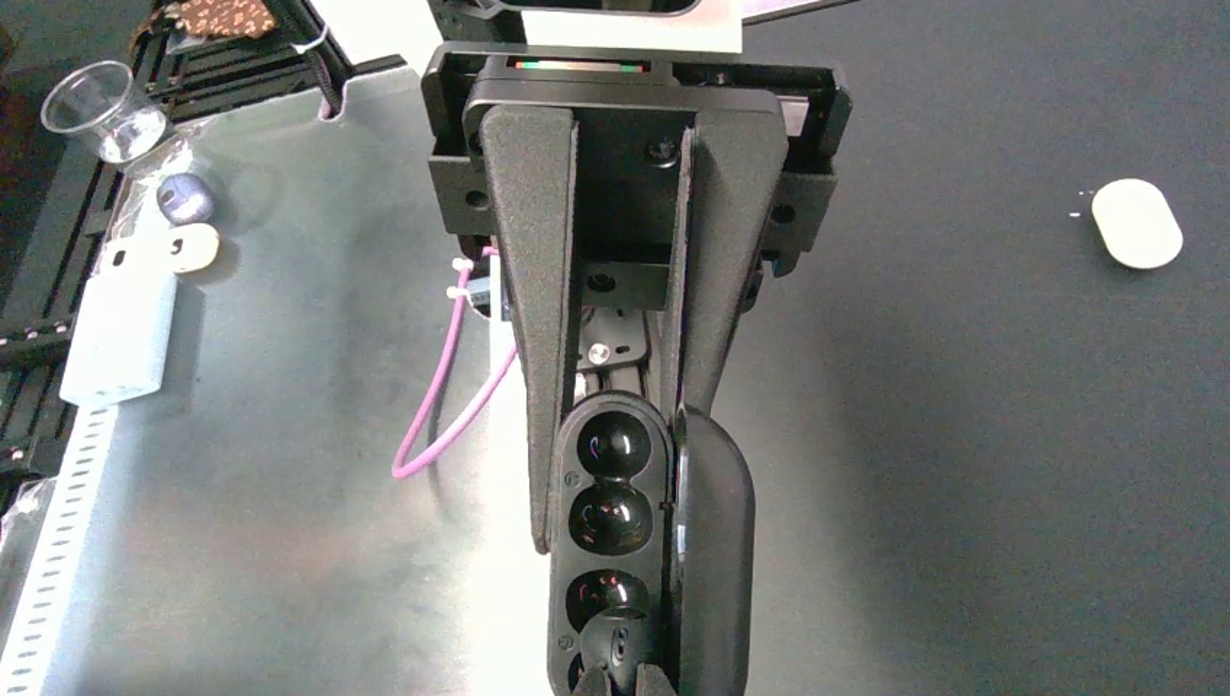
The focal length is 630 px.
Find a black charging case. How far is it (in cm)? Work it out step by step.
Pixel: (609, 508)
Edge pixels: (554, 542), (751, 547)
Span in the image = √((751 - 554)² + (547 - 542)²) = 197 px
Real span ≈ 3.9 cm
Distance = focal length × real span / span in the image = 630 × 3.9 / 197 = 12.5 cm
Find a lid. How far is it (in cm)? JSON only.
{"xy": [714, 557], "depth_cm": 11.3}
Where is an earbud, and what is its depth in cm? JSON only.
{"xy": [617, 638], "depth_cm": 11.5}
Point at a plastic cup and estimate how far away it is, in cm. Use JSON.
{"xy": [105, 108], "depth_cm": 60.4}
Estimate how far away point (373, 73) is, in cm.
66.4
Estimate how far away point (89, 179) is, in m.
0.679
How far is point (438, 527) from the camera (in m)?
0.432
